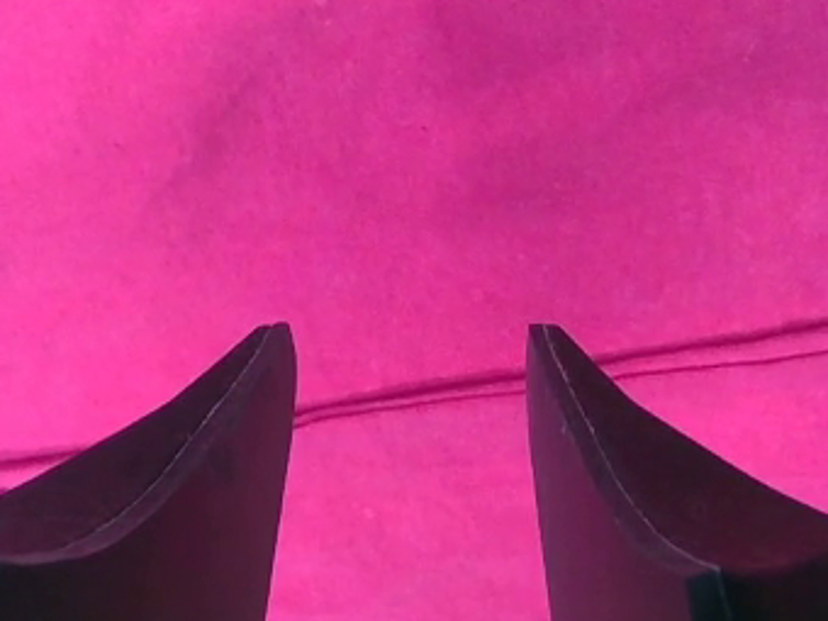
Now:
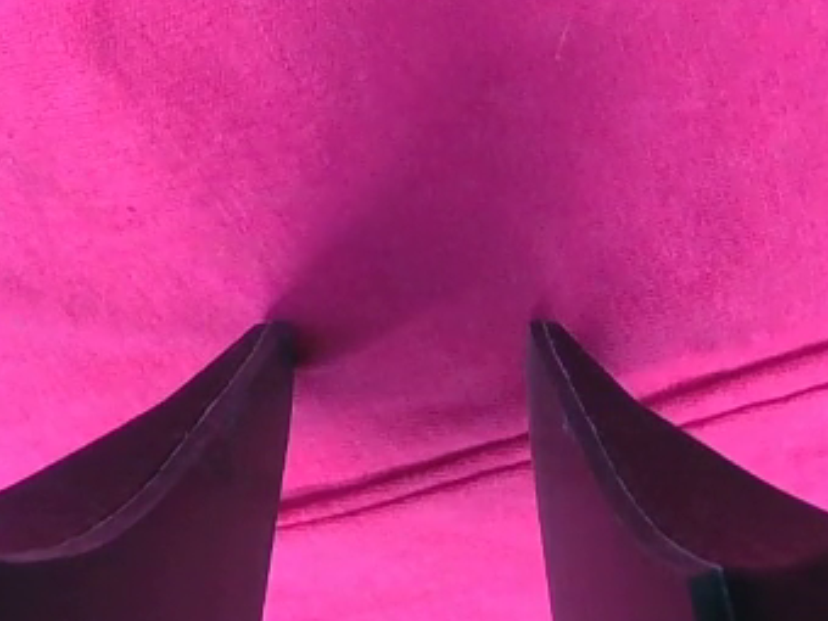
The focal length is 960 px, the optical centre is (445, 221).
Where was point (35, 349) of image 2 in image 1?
[341, 233]
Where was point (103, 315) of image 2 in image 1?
[398, 215]
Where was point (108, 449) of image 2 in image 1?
on the gripper
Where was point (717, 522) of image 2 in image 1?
on the gripper
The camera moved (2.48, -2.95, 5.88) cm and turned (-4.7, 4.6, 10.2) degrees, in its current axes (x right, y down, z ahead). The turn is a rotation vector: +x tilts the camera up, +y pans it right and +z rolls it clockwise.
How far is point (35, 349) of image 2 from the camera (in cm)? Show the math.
In image 1: (341, 233)
Lens distortion: small
Corrected for the turn = (341, 233) rotated by (4.7, -4.6, -10.2) degrees = (259, 180)
Disparity in x = 259 - 35 = 224 px
Pixels from centre = 259 - 445 = -186 px
Depth = (focal length · move right - pixels from centre · move ahead) / disparity = (960 · 2.48 - (-186) · 5.88) / 224 = (2380.8 - (-1093.68)) / 224 = 3474.48 / 224 = 15.5 cm
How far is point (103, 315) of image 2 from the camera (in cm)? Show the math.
In image 1: (398, 215)
Lens distortion: small
Corrected for the turn = (398, 215) rotated by (4.7, -4.6, -10.2) degrees = (313, 152)
Disparity in x = 313 - 103 = 210 px
Pixels from centre = 313 - 445 = -132 px
Depth = (focal length · move right - pixels from centre · move ahead) / disparity = (960 · 2.48 - (-132) · 5.88) / 210 = (2380.8 - (-776.16)) / 210 = 3156.96 / 210 = 15.0 cm
